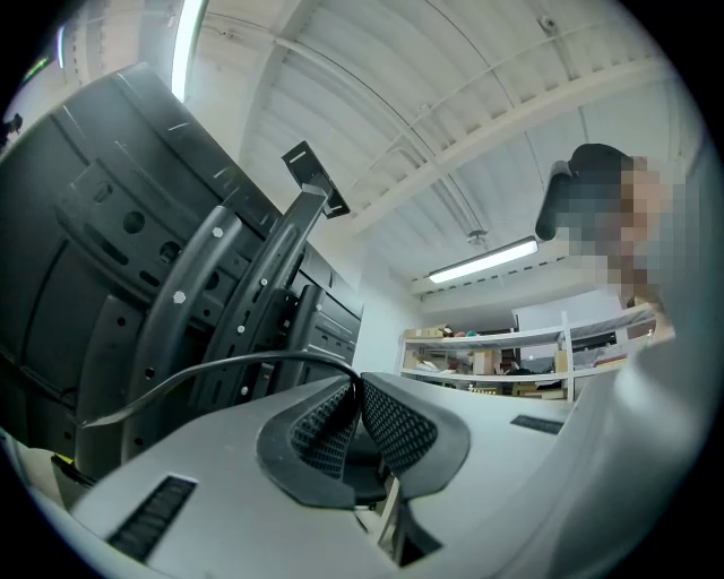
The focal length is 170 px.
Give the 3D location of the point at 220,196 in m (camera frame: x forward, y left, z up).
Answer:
(0.284, 0.305, 0.195)

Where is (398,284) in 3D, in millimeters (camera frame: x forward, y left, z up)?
(2940, -679, 18)

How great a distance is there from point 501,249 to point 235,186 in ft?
6.471

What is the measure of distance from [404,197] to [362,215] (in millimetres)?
641

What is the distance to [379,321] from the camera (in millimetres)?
2365

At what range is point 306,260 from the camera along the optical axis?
1.739 feet

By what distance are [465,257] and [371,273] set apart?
138.7 centimetres

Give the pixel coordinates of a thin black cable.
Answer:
(227, 361)

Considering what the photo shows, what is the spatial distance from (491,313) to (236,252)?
138.82 inches

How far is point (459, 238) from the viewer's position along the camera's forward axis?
195.0cm

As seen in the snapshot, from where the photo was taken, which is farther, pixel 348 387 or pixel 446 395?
pixel 348 387

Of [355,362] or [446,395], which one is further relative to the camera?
[355,362]

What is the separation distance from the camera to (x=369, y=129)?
114.7 centimetres

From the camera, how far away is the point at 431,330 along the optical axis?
87.83 inches

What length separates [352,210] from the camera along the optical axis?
2.058 m

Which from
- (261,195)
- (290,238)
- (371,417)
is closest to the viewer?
(371,417)

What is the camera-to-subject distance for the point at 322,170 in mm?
436

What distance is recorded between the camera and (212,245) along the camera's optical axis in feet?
0.585
